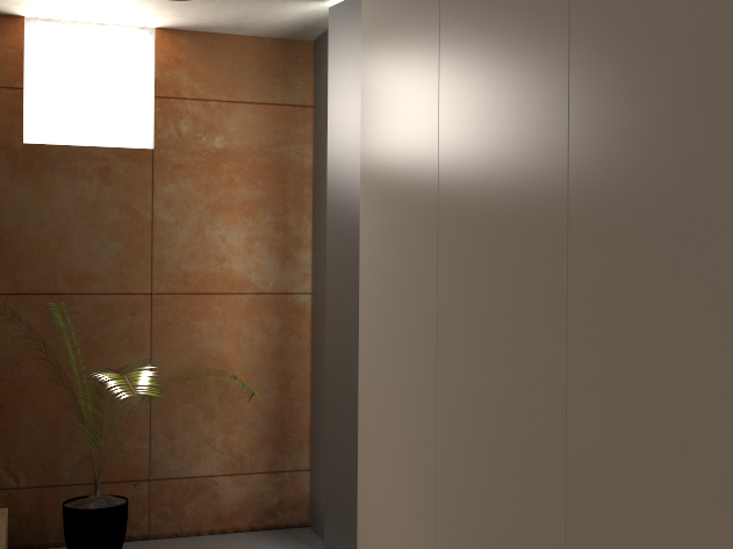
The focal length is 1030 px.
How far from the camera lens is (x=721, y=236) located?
172 cm

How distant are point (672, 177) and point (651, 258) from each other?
0.16 meters

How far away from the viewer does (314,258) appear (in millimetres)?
5317

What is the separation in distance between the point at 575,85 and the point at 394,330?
1.37m

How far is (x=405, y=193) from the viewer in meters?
3.29

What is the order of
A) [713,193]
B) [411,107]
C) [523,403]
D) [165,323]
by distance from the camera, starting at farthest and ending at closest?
[165,323], [411,107], [523,403], [713,193]

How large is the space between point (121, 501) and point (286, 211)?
1.63 metres

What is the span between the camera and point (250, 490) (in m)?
5.30

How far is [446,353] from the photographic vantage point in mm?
2945

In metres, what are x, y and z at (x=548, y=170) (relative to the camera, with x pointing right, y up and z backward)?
(0.42, 0.24, -2.34)

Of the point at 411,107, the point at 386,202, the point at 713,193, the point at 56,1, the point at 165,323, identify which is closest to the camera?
the point at 713,193

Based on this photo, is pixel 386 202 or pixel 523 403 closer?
pixel 523 403

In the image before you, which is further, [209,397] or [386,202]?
[209,397]

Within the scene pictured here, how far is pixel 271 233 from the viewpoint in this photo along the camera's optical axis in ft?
17.4

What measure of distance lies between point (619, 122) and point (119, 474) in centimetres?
373

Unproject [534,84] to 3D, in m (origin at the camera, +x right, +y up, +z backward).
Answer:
(0.40, 0.45, -2.41)

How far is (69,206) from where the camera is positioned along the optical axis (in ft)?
16.5

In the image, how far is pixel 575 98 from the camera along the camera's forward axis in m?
2.22

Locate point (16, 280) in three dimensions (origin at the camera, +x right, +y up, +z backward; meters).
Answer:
(-1.65, -0.03, -4.96)

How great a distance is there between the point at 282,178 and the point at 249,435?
4.36 ft

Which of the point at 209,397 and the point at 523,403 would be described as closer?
the point at 523,403

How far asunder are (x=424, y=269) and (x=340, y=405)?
1.45 m

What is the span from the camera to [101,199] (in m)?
5.07
